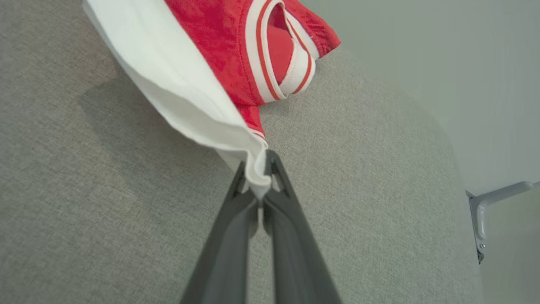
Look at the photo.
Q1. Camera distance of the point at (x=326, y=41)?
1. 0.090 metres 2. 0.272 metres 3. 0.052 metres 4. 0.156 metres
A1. 2.

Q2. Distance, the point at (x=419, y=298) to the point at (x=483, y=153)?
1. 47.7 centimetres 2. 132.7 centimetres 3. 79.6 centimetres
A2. 3.

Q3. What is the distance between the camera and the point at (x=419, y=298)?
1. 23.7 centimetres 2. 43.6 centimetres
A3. 1.

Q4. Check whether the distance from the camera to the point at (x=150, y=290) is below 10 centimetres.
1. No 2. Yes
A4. 1.

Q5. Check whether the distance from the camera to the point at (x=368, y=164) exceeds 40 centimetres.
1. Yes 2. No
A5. 2.

